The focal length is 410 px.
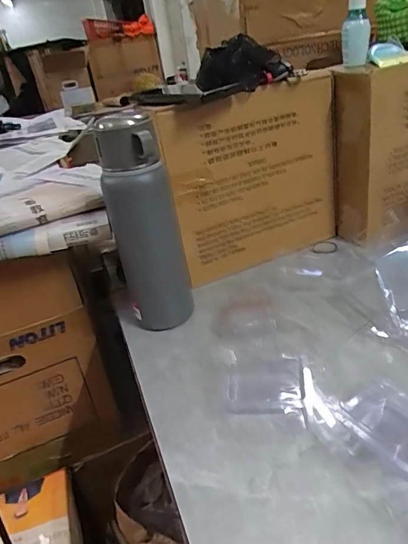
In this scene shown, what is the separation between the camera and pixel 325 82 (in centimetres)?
58.1

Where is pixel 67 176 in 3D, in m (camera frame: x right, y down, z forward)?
(-0.222, -0.157, 0.680)

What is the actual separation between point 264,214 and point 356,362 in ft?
0.899

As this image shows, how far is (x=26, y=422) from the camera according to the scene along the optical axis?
732 millimetres

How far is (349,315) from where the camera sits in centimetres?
53.0

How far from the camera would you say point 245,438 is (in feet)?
1.321

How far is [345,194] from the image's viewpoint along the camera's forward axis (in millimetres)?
660

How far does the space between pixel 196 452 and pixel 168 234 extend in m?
0.269

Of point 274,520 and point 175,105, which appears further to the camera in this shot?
point 175,105

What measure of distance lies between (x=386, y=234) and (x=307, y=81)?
0.269 metres

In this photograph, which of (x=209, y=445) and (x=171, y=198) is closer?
(x=209, y=445)

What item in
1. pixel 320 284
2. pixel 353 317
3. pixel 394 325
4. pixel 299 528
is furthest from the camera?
pixel 320 284

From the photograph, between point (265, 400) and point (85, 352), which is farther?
point (85, 352)

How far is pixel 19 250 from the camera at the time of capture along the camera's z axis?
1.731 ft

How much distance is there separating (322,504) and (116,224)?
386 mm

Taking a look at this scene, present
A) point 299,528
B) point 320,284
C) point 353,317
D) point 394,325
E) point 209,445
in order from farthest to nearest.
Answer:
point 320,284 > point 353,317 > point 394,325 > point 209,445 > point 299,528

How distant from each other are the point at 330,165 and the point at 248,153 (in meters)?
0.156

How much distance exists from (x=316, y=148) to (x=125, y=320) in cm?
38.9

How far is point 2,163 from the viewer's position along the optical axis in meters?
1.026

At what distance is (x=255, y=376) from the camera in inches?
18.15

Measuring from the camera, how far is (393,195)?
62.9 centimetres

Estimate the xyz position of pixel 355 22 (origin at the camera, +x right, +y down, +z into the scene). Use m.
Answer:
(0.217, -0.358, 0.563)

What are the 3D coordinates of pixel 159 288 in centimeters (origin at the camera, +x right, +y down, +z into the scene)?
(-6.3, 2.3, 60.1)
